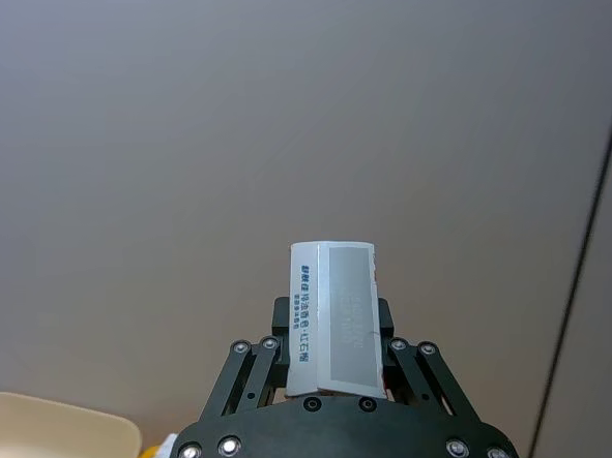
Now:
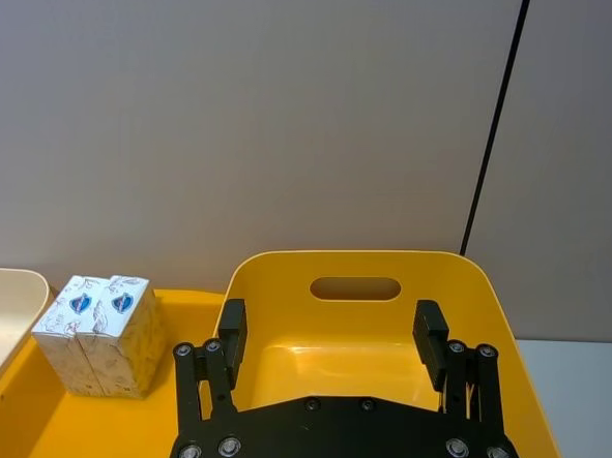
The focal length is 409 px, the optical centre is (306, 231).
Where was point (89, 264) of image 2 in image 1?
[179, 422]
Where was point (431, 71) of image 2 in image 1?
[506, 314]
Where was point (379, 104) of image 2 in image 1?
[463, 332]
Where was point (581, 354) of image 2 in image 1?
out of view
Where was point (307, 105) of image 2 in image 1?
[405, 324]
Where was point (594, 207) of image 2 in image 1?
out of view
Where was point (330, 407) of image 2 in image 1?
on the gripper
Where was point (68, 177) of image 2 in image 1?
[195, 346]
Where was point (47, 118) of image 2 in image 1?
[198, 301]
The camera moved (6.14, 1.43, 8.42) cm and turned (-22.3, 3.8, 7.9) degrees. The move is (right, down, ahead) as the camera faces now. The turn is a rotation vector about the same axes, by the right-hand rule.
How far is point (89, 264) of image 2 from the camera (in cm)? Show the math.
Match in image 1: (179, 422)
Lens distortion: small
Corrected for the turn = (179, 422) rotated by (22.3, -3.8, -7.9) degrees = (178, 268)
Parallax in x = 178 - 89 = 89 px
Pixels from centre = 178 - 306 = -128 px
Depth = (focal length * move right - pixels from centre * move ahead) / parallax = (409 * 6.14 - (-128) * 8.42) / 89 = (2511.26 - (-1077.76)) / 89 = 3589.02 / 89 = 40.3 cm
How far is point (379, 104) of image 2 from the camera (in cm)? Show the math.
Match in image 1: (463, 332)
Lens distortion: small
Corrected for the turn = (463, 332) rotated by (22.3, -3.8, -7.9) degrees = (432, 150)
Parallax in x = 432 - 379 = 53 px
Pixels from centre = 432 - 306 = 126 px
Depth = (focal length * move right - pixels from centre * move ahead) / parallax = (409 * 6.14 - 126 * 8.42) / 53 = (2511.26 - 1060.92) / 53 = 1450.34 / 53 = 27.4 cm
